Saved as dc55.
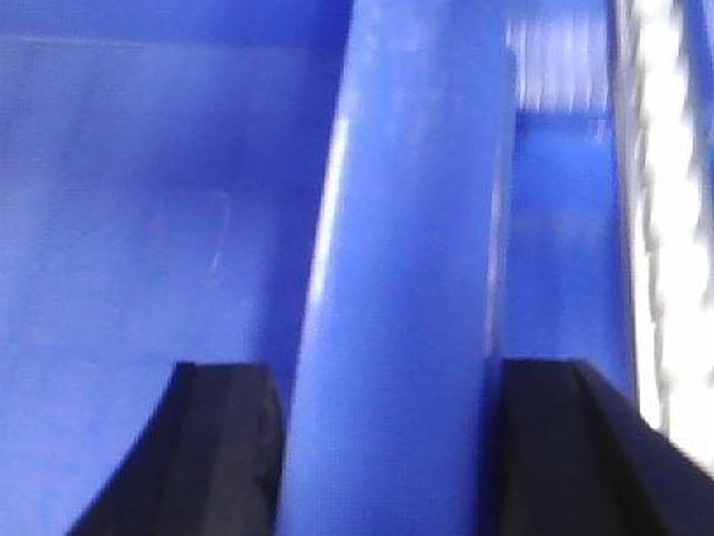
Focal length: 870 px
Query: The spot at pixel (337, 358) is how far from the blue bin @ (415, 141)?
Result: ~30 mm
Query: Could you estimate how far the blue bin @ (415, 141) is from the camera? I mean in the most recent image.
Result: The blue bin @ (415, 141) sits about 113 mm away.
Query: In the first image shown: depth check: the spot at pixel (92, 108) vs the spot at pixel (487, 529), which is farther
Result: The spot at pixel (92, 108) is further.
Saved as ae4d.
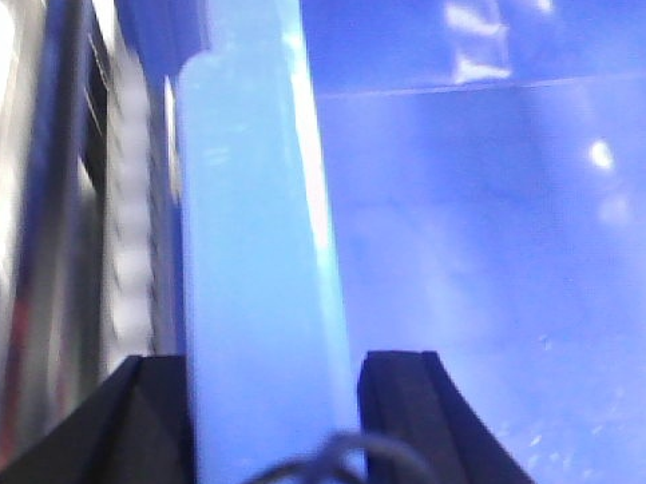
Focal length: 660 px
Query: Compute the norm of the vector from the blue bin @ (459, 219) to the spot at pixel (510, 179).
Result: Approximately 33 mm.
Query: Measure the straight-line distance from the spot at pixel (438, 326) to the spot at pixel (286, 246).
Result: It's about 192 mm.
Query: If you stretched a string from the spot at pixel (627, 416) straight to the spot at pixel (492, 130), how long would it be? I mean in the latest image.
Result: They're about 135 mm apart.
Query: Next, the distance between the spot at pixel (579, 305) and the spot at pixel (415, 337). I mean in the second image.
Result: Looks like 75 mm.
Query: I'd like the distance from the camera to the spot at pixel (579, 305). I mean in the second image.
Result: About 295 mm from the camera.
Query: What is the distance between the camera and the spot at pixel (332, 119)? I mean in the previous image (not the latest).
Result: The camera is 305 mm from the spot at pixel (332, 119).
